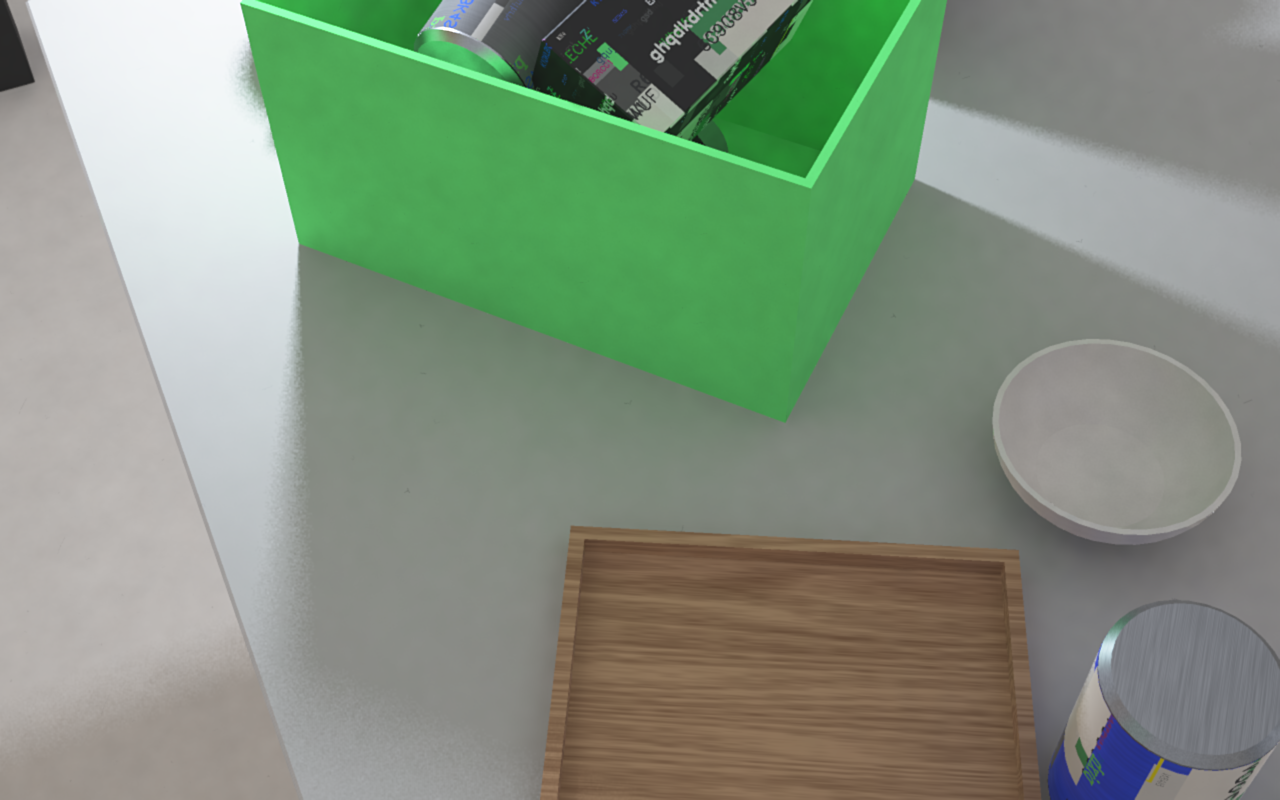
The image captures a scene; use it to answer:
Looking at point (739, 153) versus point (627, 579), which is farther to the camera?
point (739, 153)

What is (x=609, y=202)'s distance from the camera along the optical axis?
2.553 feet

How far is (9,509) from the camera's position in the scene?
70.14 inches

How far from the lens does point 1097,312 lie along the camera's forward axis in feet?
2.92

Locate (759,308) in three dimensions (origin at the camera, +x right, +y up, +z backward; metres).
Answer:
(0.058, 0.044, -0.786)

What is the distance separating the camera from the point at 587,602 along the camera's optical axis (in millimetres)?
775

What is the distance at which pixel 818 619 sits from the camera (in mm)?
769

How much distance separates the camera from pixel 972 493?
2.680ft

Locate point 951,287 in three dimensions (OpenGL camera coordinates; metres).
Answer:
(0.173, 0.063, -0.903)

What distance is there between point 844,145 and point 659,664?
255 mm

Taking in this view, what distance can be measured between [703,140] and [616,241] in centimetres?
11.2

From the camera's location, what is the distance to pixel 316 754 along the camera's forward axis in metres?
0.73

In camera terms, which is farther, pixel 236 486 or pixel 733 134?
pixel 733 134

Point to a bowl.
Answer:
(1115, 441)

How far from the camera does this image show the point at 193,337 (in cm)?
88.2

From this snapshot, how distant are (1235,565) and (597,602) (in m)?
0.31

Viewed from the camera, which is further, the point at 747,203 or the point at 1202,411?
the point at 1202,411

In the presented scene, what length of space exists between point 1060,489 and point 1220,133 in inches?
11.76
